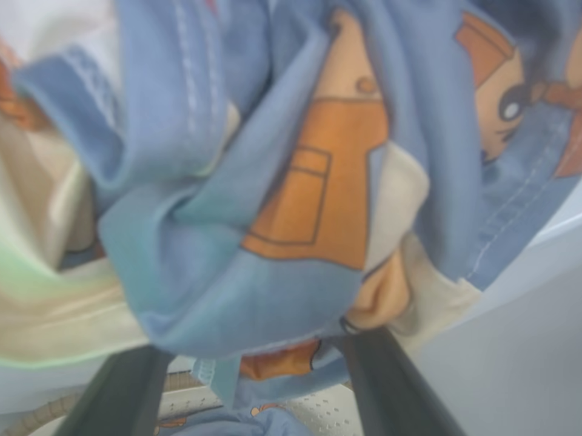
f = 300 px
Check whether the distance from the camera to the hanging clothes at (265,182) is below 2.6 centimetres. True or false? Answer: false
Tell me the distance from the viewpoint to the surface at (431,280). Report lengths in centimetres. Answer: Estimated at 7.5 centimetres.
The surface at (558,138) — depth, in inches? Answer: Around 3.4 inches.
